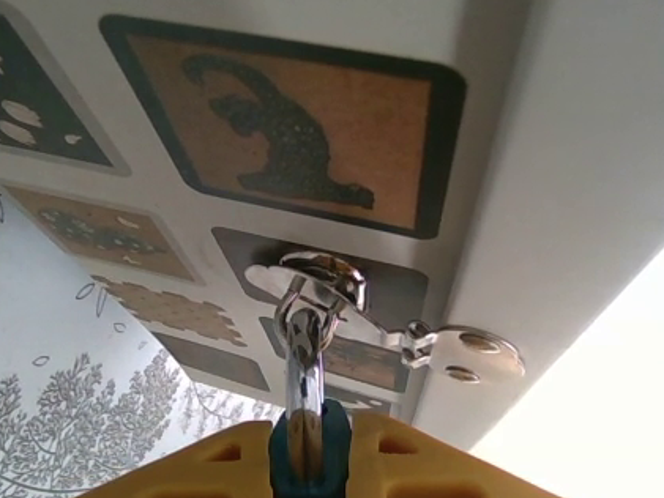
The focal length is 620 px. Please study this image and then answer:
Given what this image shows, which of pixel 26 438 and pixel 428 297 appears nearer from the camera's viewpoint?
pixel 428 297

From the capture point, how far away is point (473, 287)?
0.227 feet

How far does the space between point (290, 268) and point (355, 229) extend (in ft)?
0.05

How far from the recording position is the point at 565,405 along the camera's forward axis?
0.77 metres

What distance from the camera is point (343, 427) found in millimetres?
81

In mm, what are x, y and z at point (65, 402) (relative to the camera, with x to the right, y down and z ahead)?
(-71, 41, 162)

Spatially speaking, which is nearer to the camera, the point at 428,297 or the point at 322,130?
the point at 322,130

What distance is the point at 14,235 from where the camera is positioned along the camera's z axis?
0.12m

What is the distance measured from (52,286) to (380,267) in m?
0.10

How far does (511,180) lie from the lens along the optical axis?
52 mm

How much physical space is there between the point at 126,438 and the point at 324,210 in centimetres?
17.2

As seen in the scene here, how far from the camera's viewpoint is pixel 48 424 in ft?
0.52

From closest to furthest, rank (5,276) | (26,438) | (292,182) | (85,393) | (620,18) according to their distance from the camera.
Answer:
1. (620,18)
2. (292,182)
3. (5,276)
4. (26,438)
5. (85,393)

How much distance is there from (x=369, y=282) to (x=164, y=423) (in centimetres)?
18.4

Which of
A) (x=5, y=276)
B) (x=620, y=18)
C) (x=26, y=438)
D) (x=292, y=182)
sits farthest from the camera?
(x=26, y=438)

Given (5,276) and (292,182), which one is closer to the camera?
(292,182)

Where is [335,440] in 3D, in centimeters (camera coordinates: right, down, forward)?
(0.0, 2.5, 8.1)

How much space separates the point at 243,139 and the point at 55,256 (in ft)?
0.32

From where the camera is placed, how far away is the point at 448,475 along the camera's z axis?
0.240 feet

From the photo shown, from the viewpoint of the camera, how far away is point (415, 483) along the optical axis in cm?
7.3

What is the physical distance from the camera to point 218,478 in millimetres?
74

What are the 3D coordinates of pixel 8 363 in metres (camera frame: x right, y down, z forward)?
(-0.071, 0.025, 0.134)
